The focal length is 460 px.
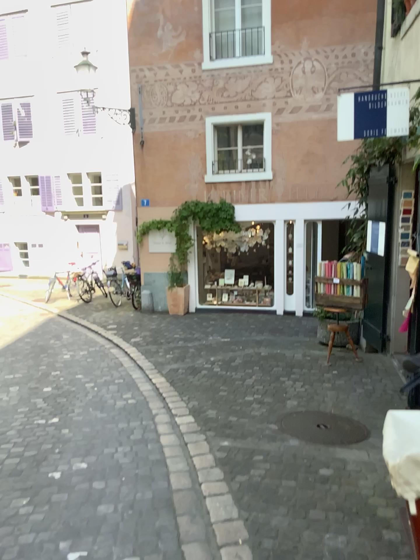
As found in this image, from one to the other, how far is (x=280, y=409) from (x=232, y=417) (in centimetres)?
52

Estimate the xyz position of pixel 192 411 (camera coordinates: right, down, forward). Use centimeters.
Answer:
(-16, 118, 414)

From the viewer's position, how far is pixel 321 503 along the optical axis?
2.51 m

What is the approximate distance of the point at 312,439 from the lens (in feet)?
11.3

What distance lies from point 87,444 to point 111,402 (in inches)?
38.2

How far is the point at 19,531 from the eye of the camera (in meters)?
2.39

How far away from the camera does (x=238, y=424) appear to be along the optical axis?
3758 mm

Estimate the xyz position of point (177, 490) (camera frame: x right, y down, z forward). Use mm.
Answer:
(-199, 1250, 2744)

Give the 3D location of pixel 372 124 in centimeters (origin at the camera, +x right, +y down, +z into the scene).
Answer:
(143, -136, 412)

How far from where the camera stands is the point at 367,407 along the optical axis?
4.49 m

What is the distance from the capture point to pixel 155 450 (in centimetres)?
333

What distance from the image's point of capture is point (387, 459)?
1.38 metres

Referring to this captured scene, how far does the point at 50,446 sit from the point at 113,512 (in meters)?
1.15

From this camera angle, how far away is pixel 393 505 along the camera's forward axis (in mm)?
2500

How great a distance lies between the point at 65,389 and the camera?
489cm
